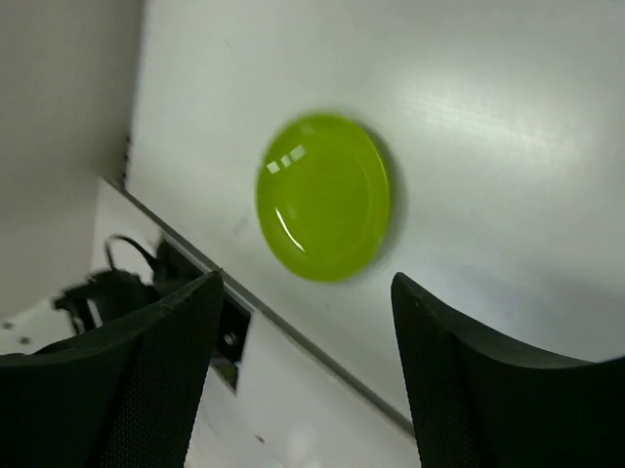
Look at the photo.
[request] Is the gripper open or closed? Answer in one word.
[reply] Open
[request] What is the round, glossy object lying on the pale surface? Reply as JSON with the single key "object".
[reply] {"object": "plate"}
[request] depth of the green plate located at (x=324, y=197)
(Unit: cm)
[reply] 34.6
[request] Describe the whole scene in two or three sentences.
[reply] A shiny lime green plate rests on a smooth, pale surface. Two dark gripper fingers reach in from the bottom of the view. At the left, past the edge of the surface, there is some blurry black equipment with a cable.
